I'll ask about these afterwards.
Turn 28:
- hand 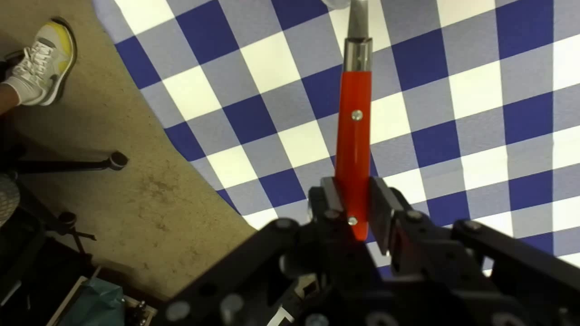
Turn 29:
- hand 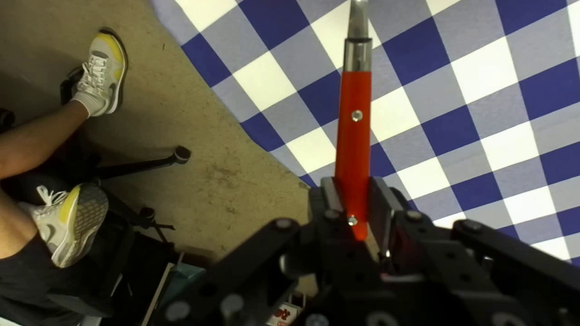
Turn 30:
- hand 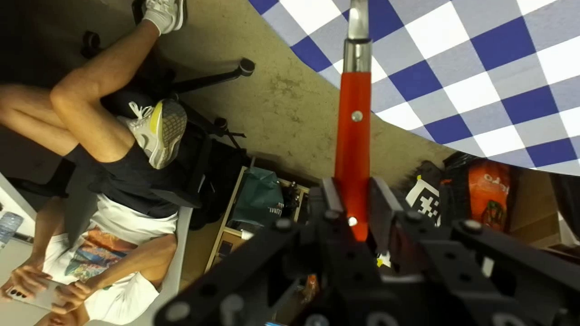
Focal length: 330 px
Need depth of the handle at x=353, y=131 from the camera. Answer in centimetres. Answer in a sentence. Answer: From where the picture was taken, the handle at x=353, y=131 is about 15.5 cm away.
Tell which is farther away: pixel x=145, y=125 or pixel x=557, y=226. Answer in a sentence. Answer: Between pixel x=145, y=125 and pixel x=557, y=226, the greater distance from the camera belongs to pixel x=557, y=226.
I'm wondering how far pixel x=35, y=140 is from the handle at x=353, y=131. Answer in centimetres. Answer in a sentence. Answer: Measured point to point, the handle at x=353, y=131 and pixel x=35, y=140 are 106.5 cm apart.
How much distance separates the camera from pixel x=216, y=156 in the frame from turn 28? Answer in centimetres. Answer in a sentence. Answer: The estimated depth of pixel x=216, y=156 in the frame from turn 28 from the camera is 35.3 cm.
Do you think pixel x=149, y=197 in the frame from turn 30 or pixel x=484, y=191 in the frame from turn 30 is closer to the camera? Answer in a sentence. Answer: Between pixel x=149, y=197 in the frame from turn 30 and pixel x=484, y=191 in the frame from turn 30, the one more in the foreground is pixel x=149, y=197 in the frame from turn 30.
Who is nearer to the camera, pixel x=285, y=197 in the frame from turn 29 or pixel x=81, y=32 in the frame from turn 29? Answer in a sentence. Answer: Of pixel x=285, y=197 in the frame from turn 29 and pixel x=81, y=32 in the frame from turn 29, the one in front from the camera's view is pixel x=81, y=32 in the frame from turn 29.
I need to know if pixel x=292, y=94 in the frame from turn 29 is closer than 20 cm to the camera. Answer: No
